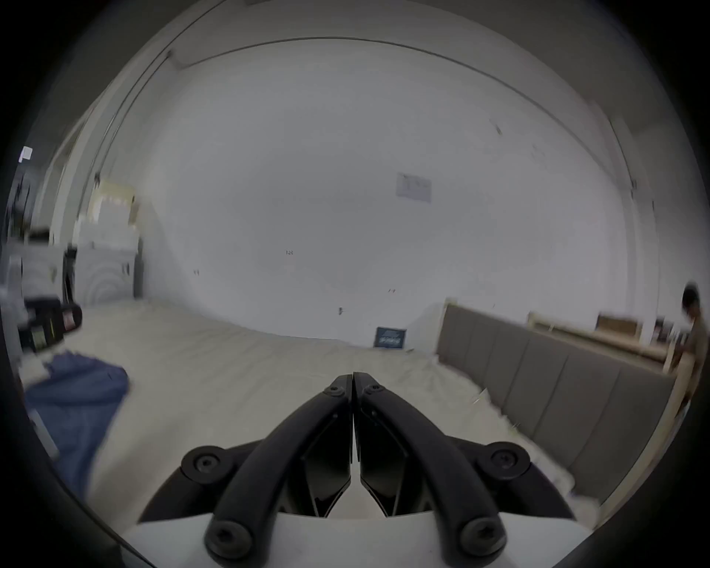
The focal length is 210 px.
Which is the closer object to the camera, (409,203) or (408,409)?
(408,409)

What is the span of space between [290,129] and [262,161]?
0.937 feet

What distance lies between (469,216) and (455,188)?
20.8 centimetres

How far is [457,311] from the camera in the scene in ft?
3.120

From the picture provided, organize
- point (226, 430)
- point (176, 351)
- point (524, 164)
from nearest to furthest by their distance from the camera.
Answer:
point (226, 430), point (176, 351), point (524, 164)

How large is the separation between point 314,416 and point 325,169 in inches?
50.82

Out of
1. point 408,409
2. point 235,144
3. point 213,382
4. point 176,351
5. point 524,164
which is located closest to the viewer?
point 408,409

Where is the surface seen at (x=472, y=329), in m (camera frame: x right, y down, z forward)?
(0.490, 0.189, 0.779)

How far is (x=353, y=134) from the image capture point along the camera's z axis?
1113mm

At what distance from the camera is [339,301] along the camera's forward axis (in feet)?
3.820

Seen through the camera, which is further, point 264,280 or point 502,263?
point 502,263

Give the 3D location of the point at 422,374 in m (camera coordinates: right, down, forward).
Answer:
(0.283, 0.376, 0.804)

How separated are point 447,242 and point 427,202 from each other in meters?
0.271

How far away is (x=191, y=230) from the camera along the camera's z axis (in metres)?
1.087

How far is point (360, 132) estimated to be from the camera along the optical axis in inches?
43.85

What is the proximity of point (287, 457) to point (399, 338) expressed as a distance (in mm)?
1213

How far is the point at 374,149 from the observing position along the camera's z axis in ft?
3.694

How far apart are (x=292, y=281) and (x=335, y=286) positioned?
242 millimetres

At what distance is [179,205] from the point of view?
3.506 ft

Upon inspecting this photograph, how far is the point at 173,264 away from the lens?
3.568ft

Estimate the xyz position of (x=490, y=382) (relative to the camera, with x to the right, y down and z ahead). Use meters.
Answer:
(0.460, 0.334, 0.570)

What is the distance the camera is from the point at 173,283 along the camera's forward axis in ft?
3.584

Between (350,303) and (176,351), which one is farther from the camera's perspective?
(350,303)
